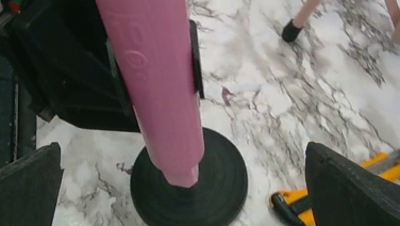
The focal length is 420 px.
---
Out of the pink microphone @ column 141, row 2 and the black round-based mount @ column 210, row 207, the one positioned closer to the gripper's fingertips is the pink microphone.
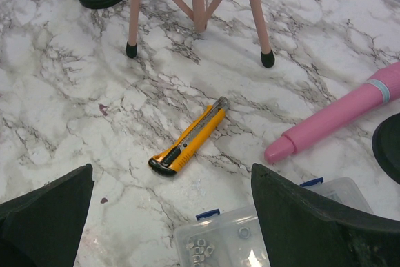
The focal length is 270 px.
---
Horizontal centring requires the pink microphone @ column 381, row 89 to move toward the left.
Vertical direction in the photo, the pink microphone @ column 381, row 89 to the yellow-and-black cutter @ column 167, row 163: down.
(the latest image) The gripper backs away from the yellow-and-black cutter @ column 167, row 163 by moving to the right.
